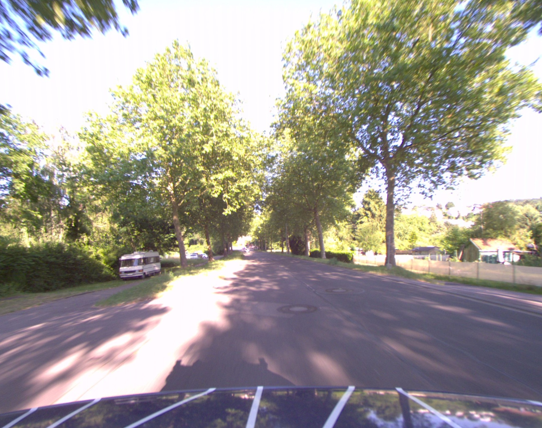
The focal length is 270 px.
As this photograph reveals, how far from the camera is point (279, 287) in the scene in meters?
11.0

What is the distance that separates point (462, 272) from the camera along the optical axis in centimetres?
1917

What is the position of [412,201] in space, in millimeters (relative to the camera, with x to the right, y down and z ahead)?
(9675, -752, 19271)

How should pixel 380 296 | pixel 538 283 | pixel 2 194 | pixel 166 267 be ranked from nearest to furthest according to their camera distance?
pixel 380 296 → pixel 538 283 → pixel 2 194 → pixel 166 267

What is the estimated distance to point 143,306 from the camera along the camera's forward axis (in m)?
8.70

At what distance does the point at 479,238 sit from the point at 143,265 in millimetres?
36053

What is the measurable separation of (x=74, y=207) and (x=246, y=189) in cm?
1460

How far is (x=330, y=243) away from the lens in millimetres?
58169

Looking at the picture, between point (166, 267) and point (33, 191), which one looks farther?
point (166, 267)

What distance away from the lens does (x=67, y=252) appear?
19601mm

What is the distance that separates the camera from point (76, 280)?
21558 mm

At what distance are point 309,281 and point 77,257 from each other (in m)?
19.6

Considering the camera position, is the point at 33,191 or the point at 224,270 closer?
the point at 224,270

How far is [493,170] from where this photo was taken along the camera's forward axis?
1683 centimetres

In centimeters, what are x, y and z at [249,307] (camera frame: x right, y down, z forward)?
(-61, 264, 726)

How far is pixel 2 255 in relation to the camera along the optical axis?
15122 millimetres

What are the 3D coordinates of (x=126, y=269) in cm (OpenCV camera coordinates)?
(-1360, 519, 2428)

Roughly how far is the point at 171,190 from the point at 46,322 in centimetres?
1458

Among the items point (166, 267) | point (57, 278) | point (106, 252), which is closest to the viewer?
point (57, 278)

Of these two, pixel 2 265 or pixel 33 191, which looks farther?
pixel 33 191

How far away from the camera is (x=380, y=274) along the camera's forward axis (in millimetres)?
13368

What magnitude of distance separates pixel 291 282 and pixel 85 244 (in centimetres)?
2112

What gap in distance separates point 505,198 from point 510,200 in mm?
1294
